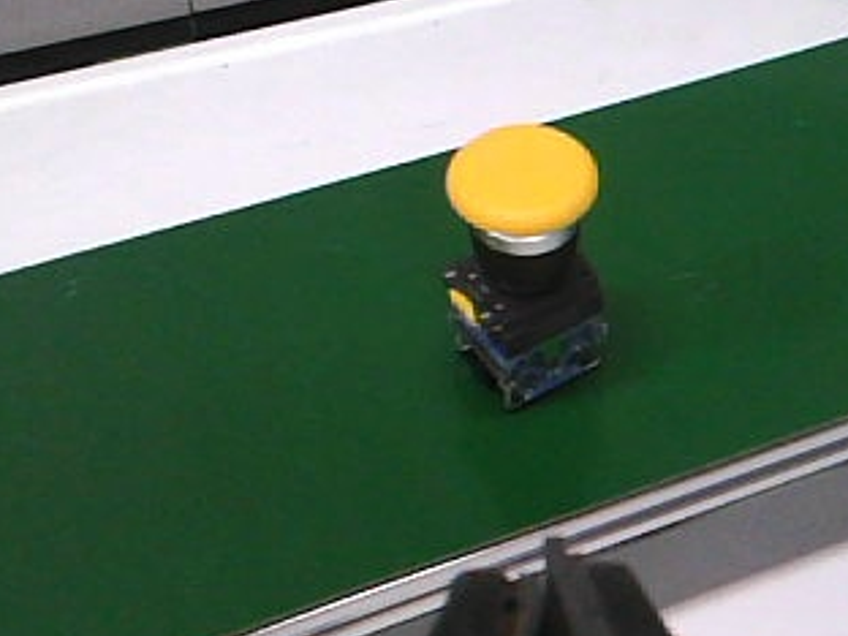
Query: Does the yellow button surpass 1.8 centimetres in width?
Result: yes
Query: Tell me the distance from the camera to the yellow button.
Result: 32.0 centimetres
